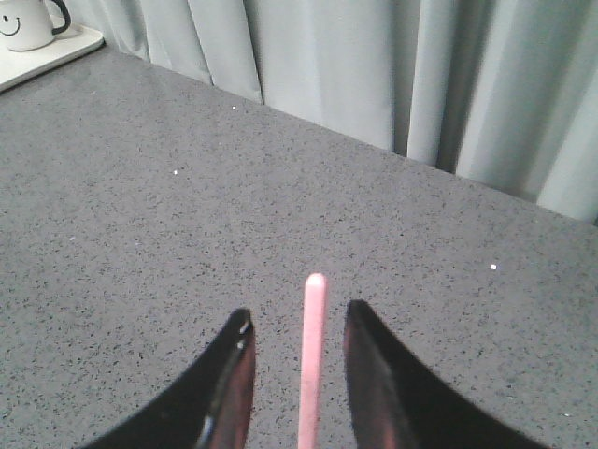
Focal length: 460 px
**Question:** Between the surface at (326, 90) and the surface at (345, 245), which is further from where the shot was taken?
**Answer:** The surface at (326, 90).

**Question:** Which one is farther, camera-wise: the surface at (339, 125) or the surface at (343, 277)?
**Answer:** The surface at (339, 125).

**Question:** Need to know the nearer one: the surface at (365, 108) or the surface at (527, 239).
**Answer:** The surface at (527, 239).

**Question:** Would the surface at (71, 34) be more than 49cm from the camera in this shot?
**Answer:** Yes.

